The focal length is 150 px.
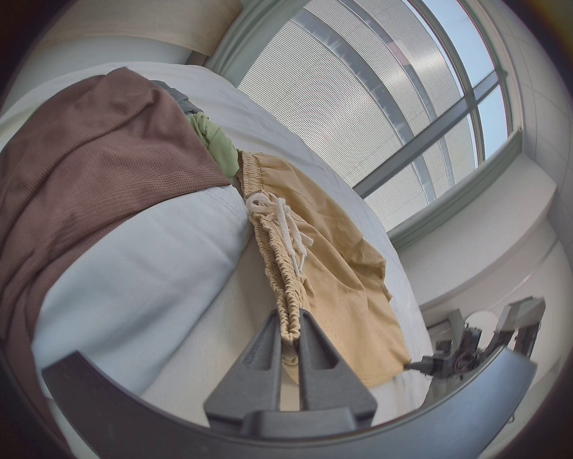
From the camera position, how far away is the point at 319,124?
99.6cm

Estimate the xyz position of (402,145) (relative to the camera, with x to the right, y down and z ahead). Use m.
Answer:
(1.059, -0.777, 1.101)

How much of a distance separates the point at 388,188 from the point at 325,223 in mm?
1428

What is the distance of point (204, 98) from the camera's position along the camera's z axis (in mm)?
323

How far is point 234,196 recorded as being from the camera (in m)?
0.181

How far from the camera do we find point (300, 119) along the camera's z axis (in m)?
0.968

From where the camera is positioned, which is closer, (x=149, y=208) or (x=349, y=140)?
(x=149, y=208)

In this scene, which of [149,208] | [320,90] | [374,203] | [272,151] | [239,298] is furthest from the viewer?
[374,203]

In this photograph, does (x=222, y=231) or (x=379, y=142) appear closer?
(x=222, y=231)

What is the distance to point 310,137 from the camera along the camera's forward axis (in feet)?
3.503

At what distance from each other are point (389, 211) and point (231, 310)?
1810mm

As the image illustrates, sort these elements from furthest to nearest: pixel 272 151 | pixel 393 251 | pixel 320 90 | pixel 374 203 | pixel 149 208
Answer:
pixel 374 203, pixel 393 251, pixel 320 90, pixel 272 151, pixel 149 208

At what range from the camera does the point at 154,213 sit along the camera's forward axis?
9.5cm

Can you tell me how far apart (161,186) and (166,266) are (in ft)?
0.221

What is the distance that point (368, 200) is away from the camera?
139.6 centimetres

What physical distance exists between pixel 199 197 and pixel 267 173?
0.117 metres

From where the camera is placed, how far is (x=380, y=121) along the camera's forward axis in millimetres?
965

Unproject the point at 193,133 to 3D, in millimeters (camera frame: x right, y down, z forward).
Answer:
(-118, -122, 157)

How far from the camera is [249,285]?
15.0cm

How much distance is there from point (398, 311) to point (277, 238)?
0.572m

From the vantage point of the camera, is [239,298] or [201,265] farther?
[239,298]

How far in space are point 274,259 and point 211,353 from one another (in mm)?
99

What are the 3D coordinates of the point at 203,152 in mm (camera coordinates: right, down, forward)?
(-105, -97, 167)
